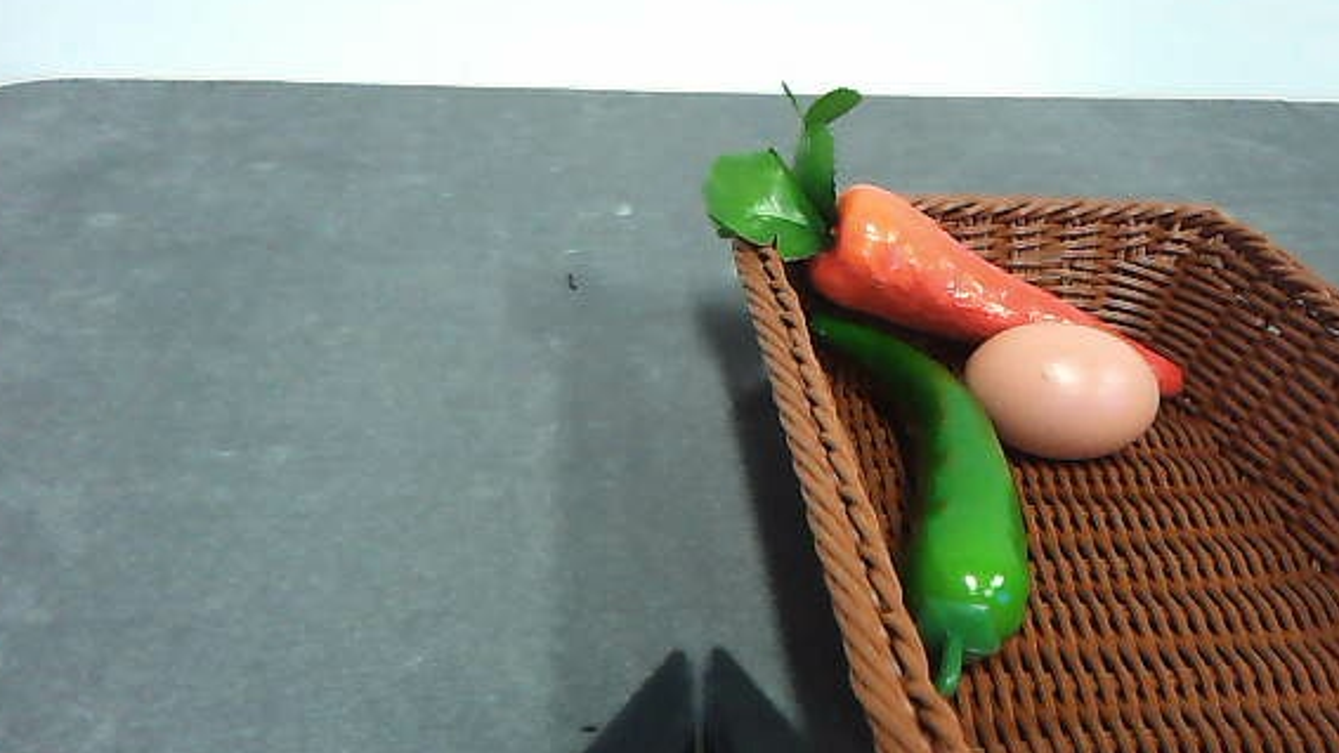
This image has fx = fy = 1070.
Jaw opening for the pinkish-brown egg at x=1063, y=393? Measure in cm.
The pinkish-brown egg at x=1063, y=393: about 5.9 cm.
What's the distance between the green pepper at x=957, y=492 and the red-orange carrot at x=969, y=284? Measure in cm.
approx 10.4 cm
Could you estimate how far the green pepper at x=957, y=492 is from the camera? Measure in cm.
Close to 28.3 cm.
